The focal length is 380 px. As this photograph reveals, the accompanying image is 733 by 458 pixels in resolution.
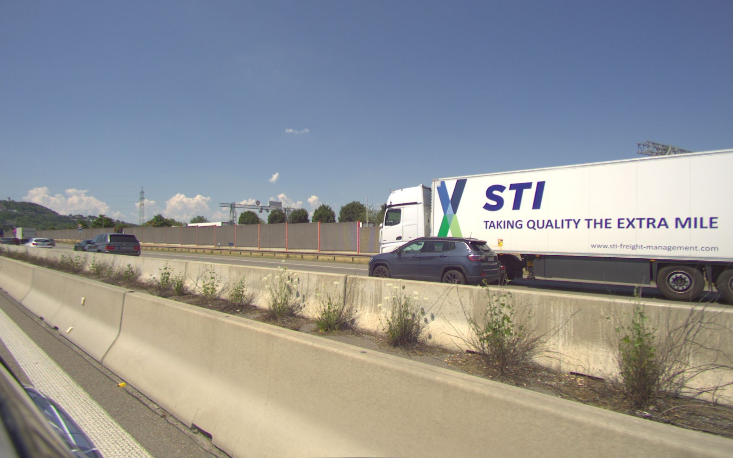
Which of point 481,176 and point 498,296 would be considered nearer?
point 498,296

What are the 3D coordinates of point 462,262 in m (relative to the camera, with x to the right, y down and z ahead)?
(2.84, 0.93, 10.63)

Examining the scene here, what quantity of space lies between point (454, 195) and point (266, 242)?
1525 inches

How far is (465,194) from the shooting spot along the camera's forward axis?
14.7 m

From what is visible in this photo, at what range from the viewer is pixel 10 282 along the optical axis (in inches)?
402

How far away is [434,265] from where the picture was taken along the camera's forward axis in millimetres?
11226

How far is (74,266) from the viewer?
16.5 m

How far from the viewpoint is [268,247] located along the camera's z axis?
49.7 metres

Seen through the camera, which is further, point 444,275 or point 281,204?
point 281,204

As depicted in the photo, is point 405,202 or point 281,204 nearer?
point 405,202

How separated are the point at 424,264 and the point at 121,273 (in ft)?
33.8

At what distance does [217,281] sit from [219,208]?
168 ft

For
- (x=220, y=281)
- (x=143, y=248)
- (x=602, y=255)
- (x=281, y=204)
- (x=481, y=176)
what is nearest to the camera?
(x=220, y=281)

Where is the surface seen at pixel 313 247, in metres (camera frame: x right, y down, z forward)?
(-5.48, 2.27, 44.12)

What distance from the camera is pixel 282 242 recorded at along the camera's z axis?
157 feet

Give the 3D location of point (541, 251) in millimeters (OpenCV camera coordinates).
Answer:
(6052, 783, 12777)

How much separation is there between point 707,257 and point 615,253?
2.03 metres

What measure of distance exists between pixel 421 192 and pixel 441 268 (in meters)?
5.68

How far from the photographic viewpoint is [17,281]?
9643 mm

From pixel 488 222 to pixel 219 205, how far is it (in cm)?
5079

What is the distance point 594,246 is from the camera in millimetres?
12063

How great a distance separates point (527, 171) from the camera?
1325 centimetres

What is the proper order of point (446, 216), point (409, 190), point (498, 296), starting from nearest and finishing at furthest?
point (498, 296), point (446, 216), point (409, 190)
